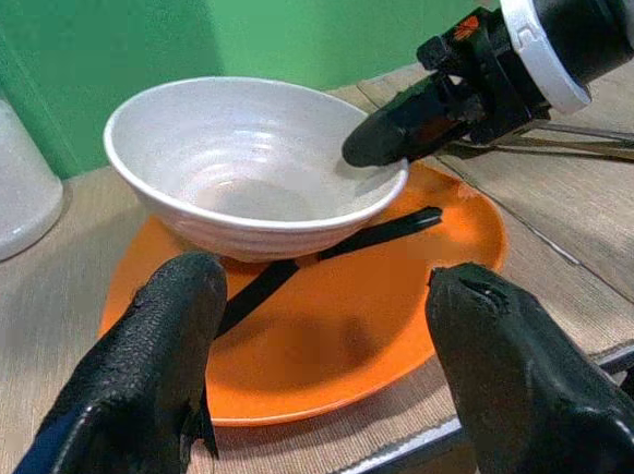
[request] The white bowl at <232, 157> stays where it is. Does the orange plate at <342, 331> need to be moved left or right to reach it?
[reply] Left.
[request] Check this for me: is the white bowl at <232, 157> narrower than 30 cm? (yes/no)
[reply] Yes.
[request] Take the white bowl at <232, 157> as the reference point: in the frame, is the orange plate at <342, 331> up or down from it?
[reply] Down.
